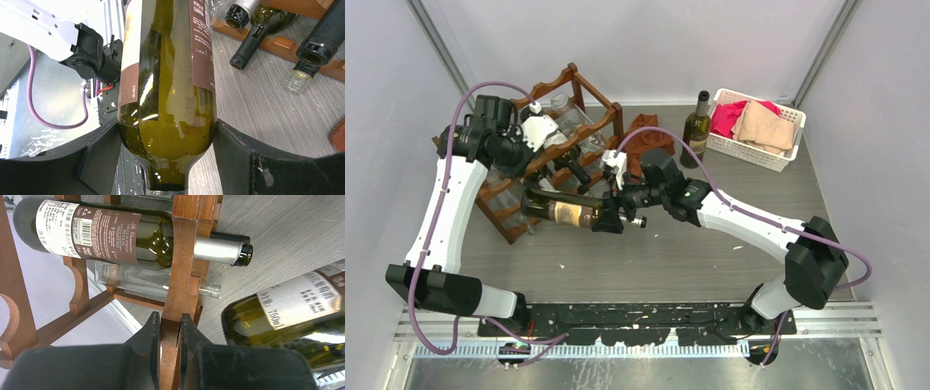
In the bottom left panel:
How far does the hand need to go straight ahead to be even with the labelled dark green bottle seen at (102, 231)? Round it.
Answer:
10 cm
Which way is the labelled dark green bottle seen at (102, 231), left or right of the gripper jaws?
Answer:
Left
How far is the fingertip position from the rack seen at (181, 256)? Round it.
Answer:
6 cm
